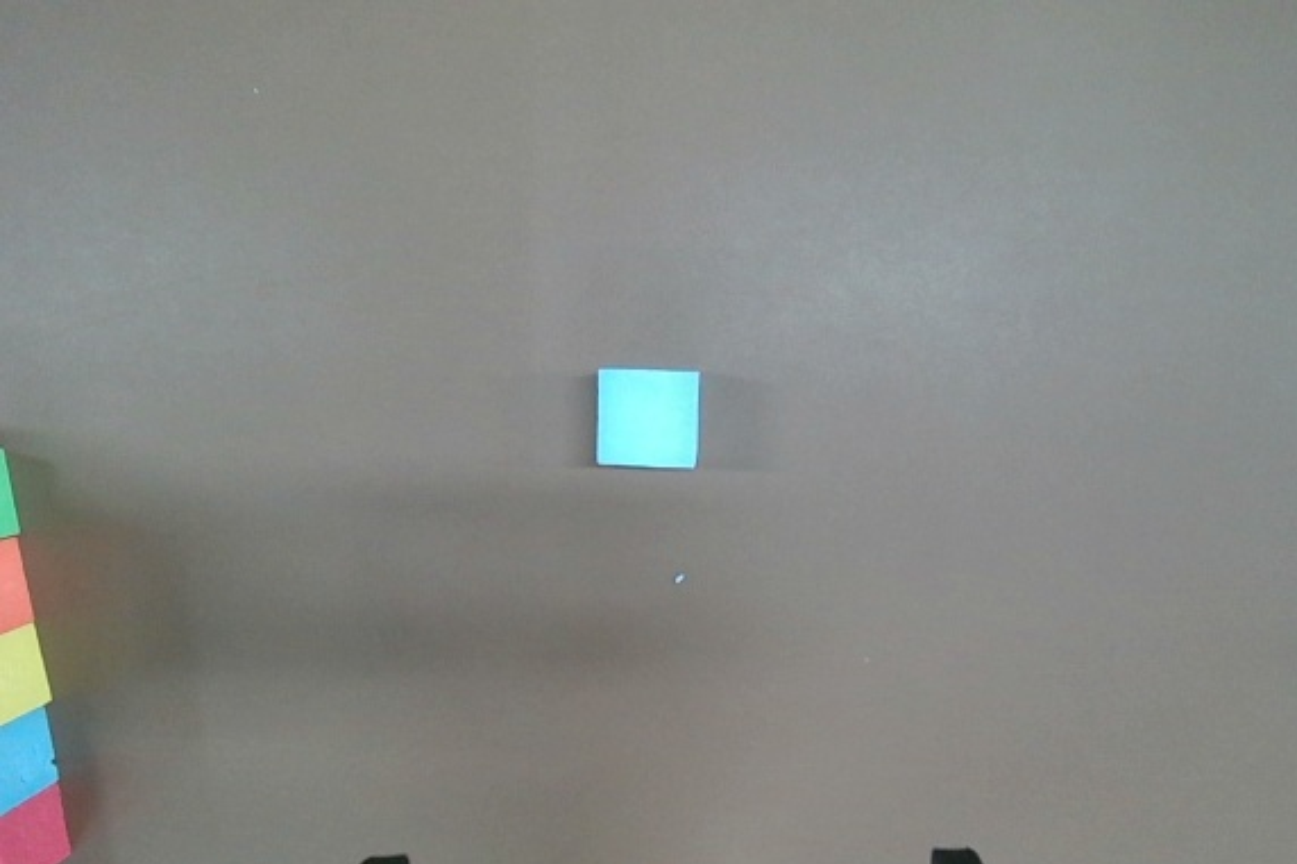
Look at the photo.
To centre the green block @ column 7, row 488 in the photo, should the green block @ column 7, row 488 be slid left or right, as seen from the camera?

Right

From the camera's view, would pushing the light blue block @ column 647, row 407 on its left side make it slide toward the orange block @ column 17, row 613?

No

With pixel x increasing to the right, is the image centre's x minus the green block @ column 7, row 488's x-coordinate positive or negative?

Positive

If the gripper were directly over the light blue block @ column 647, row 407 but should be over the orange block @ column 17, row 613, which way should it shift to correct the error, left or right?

Left

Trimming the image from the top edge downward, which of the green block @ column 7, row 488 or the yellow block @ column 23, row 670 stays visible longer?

The yellow block

